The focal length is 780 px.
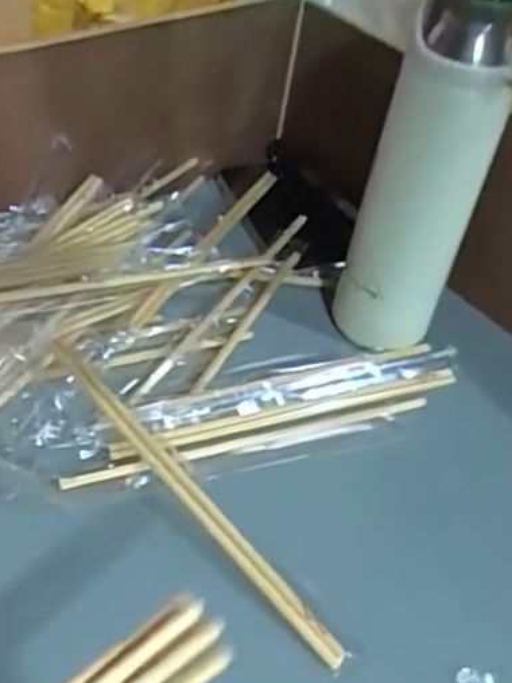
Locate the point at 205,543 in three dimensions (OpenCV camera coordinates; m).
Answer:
(-0.027, 0.106, 0.404)

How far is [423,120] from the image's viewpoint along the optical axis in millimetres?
442

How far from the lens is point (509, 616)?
1.314 ft

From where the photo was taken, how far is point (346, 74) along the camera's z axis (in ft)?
2.26

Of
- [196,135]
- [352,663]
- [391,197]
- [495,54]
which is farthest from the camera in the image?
[196,135]

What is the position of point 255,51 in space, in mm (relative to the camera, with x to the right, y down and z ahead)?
(-1, -225, 609)

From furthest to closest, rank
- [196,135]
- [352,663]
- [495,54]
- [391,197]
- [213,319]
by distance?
[196,135]
[213,319]
[391,197]
[495,54]
[352,663]

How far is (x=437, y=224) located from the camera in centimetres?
48.6

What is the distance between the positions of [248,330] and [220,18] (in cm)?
23.4

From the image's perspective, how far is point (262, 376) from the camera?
1.636 ft

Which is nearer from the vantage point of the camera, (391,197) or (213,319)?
(391,197)

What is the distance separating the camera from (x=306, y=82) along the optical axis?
26.43 inches

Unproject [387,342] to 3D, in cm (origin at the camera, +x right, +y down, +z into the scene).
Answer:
(8.9, 0.1, 53.5)

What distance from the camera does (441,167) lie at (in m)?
0.46

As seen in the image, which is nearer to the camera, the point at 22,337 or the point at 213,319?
the point at 22,337

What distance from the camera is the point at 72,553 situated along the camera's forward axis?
15.65 inches

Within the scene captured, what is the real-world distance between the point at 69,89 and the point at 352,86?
277 mm

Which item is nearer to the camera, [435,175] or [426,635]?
[426,635]

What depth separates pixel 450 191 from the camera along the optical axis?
18.55 inches

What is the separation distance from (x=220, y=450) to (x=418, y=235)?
181mm

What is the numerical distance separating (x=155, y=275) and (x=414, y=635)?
27.1 centimetres

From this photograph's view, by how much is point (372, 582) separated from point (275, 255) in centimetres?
26.3

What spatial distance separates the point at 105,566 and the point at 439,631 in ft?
0.56
